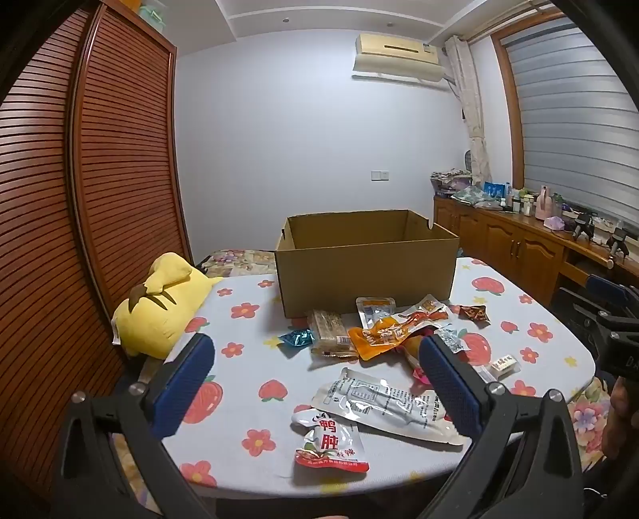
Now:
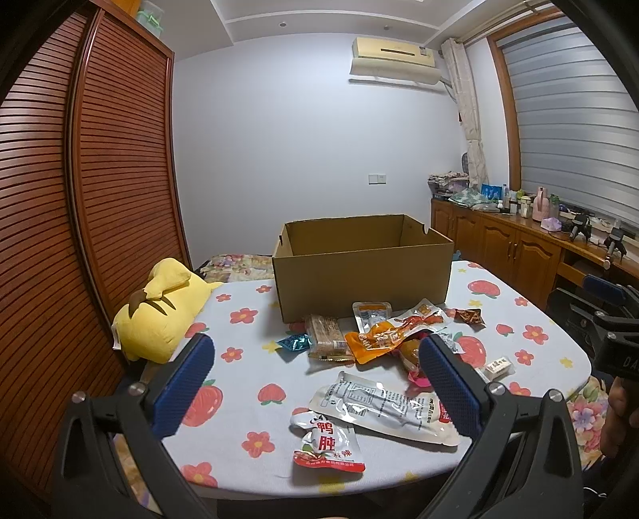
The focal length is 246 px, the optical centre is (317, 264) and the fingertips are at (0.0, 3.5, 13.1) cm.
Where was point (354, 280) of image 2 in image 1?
[357, 274]
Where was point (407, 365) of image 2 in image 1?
[412, 362]
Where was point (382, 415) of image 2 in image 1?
[386, 413]
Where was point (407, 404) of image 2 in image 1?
[412, 402]
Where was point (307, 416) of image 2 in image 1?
[309, 413]
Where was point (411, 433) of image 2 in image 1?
[416, 432]
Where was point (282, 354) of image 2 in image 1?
[283, 350]
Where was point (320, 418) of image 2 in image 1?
[323, 415]
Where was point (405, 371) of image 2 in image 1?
[410, 368]
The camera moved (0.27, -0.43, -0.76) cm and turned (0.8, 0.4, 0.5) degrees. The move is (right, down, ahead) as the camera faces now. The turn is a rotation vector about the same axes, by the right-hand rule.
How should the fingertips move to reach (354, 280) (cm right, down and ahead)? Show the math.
In image 1: (357, 274)
Lens distortion: small
With the camera's turn undone = (357, 274) rotated by (-0.8, -0.4, -0.5) degrees = (355, 277)
Shift in y = 277 - 280 = -3 px, too small to triangulate
Depth ≈ 38.2 cm
Right of the camera = (x - centre x) * depth / focal length = (354 - 317) * 38.2 / 246 = 5.7 cm
Down from the camera = (y - centre y) * depth / focal length = (280 - 264) * 38.2 / 246 = 2.5 cm
Offset = (right, down, depth) - fingertips = (5.7, 2.5, 38.2) - (0.0, 3.5, 13.1) = (5.7, -1.0, 25.1) cm
Is that point where the fingertips would close? no
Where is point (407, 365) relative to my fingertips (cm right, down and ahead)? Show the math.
In image 1: (412, 362)
Lens distortion: too large to triangulate
Depth ≈ 27.2 cm
Right of the camera ≈ 11.3 cm
Down from the camera ≈ 12.6 cm
Offset = (right, down, depth) - fingertips = (11.3, 12.6, 27.2) - (0.0, 3.5, 13.1) = (11.3, 9.1, 14.1) cm
Is that point where the fingertips would close? no
